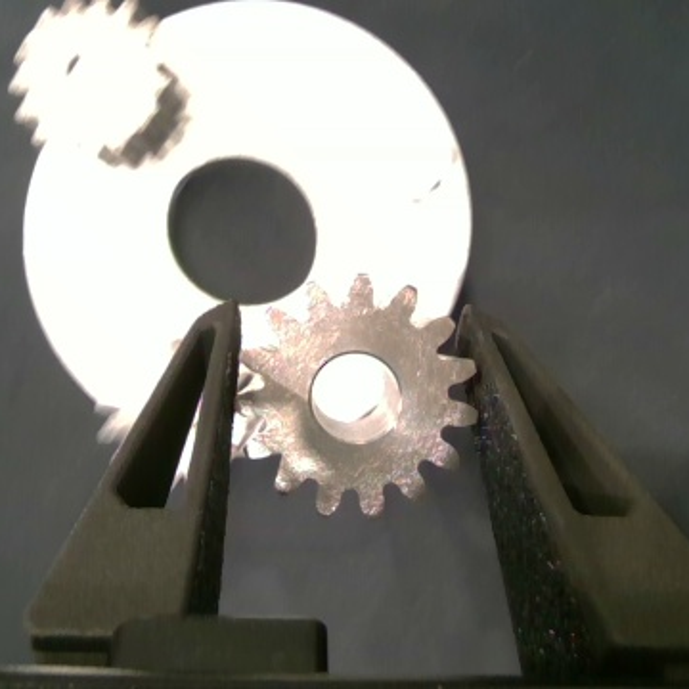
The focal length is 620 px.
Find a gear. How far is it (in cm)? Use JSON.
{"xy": [362, 450], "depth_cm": 10.9}
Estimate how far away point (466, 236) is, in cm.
19.5
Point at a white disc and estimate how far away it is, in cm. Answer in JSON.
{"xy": [311, 104], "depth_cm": 19.4}
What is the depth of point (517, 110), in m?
0.199
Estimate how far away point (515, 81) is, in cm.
19.8
